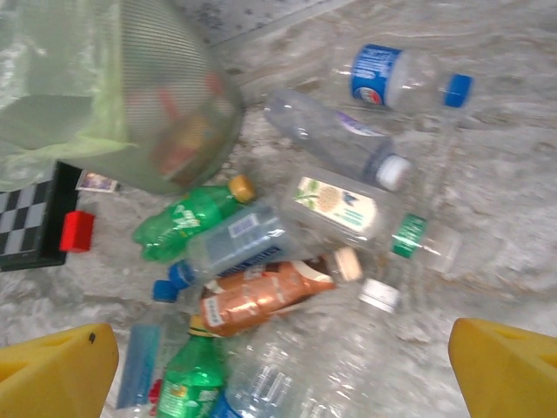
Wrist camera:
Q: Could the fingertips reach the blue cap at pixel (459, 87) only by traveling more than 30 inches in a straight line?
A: No.
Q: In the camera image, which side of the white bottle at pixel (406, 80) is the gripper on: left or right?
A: Left.
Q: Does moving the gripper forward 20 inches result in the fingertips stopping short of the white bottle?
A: No.
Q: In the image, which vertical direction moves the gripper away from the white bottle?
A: Down.
